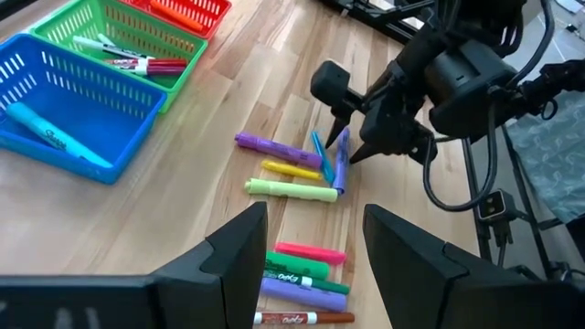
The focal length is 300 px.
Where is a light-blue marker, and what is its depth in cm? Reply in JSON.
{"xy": [19, 112], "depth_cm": 29.4}
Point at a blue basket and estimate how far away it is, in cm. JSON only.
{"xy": [102, 106], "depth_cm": 34.5}
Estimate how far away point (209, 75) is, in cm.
44.2
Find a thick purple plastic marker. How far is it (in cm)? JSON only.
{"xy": [344, 138], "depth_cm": 45.7}
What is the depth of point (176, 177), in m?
0.34
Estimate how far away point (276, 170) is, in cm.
39.3
